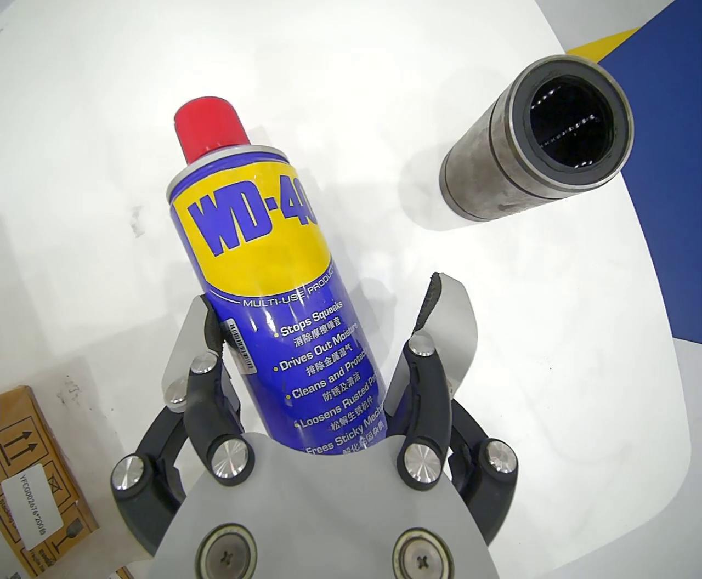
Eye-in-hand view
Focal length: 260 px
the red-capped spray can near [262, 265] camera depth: 10.2 centimeters.
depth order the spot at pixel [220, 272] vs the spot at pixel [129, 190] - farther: The spot at pixel [129, 190].
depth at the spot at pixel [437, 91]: 15.6 centimeters.
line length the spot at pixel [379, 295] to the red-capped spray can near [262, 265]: 8.5 centimeters.
